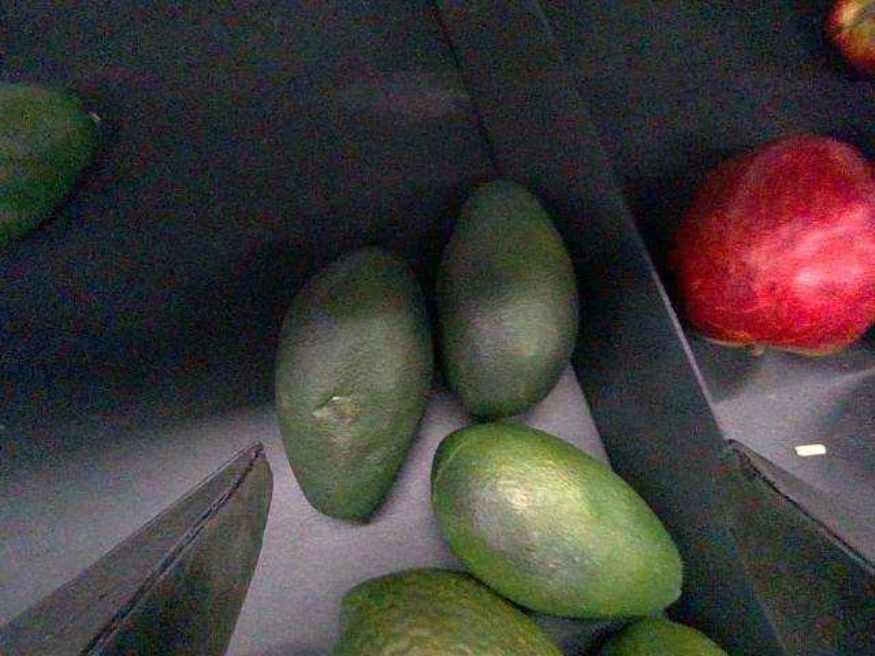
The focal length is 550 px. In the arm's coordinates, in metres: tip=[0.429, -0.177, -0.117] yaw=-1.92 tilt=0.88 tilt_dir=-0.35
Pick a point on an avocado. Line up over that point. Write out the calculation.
Avocado: at (353, 349)
Spot straight below the gripper: (460, 490)
Error right in the image ≈ -0.036 m
Error up in the image ≈ 0.044 m
Image right, in the arm's axes = (cos(yaw), sin(yaw)) = (cos(-1.92), sin(-1.92)) = (-0.342, -0.940)
Image up, in the arm's axes = (-sin(yaw), cos(yaw)) = (0.940, -0.342)
Move = error right · image right + error up · image up = -0.036 · (-0.342, -0.940) + 0.044 · (0.940, -0.342) = (0.054, 0.019) m
New position = tip + move = (0.429, -0.177) + (0.054, 0.019) = (0.483, -0.158) m
Distance to move = √(0.054² + 0.019²) = 0.057 m
Lined up before moving (within 0.02 m)? 0.057 ≥ 0.02, so no
